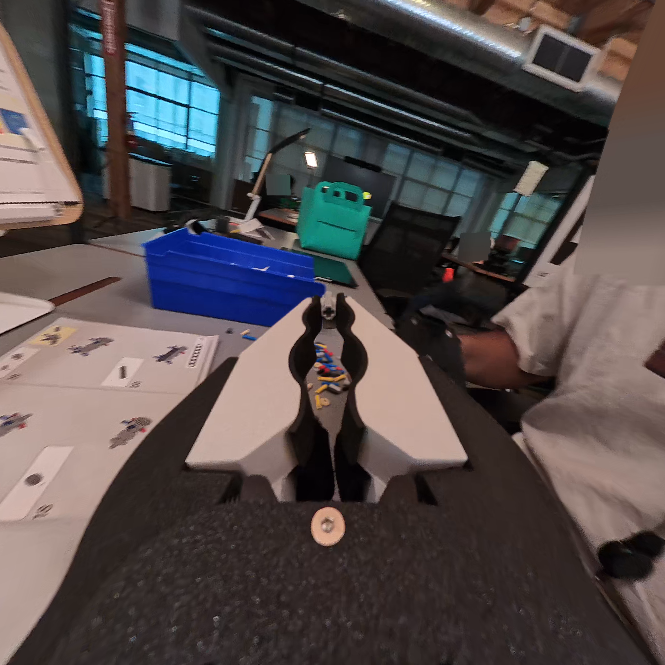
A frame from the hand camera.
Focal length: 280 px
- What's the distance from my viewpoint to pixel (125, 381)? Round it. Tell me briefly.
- Approximately 0.3 m.
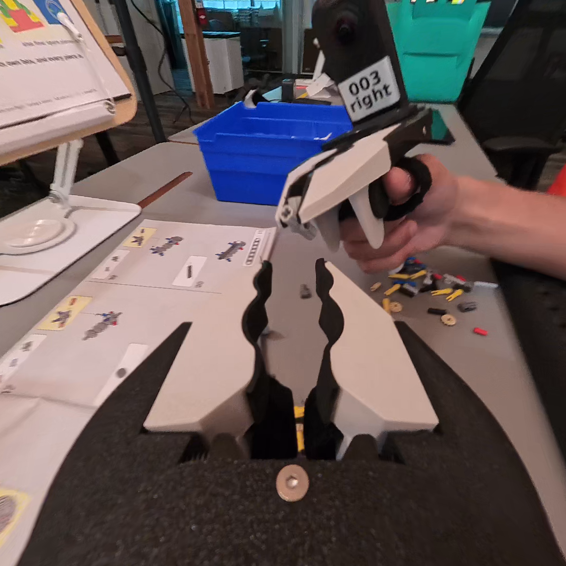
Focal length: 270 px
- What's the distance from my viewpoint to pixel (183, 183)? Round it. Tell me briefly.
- Approximately 0.5 m.
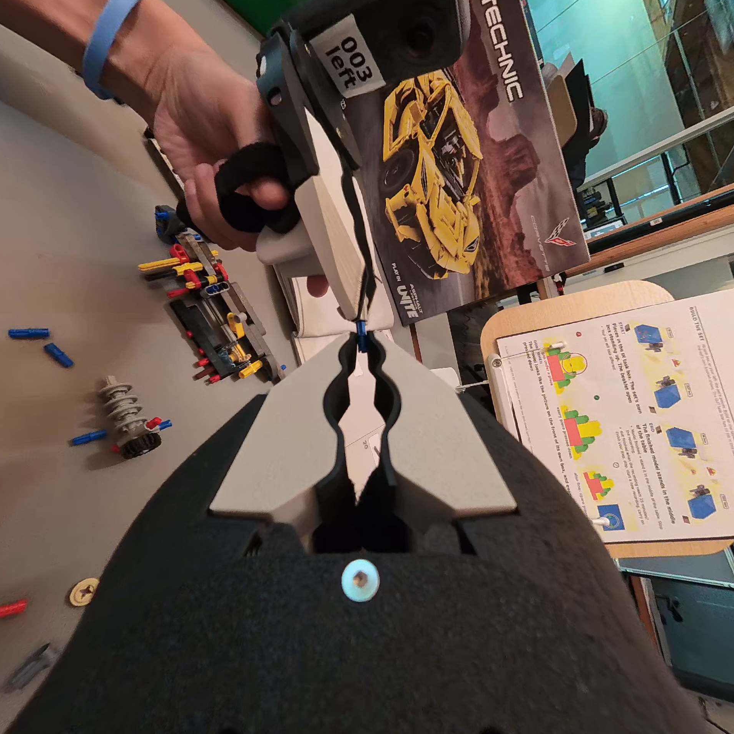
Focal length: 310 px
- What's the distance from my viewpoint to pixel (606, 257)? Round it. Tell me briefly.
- Approximately 2.1 m.
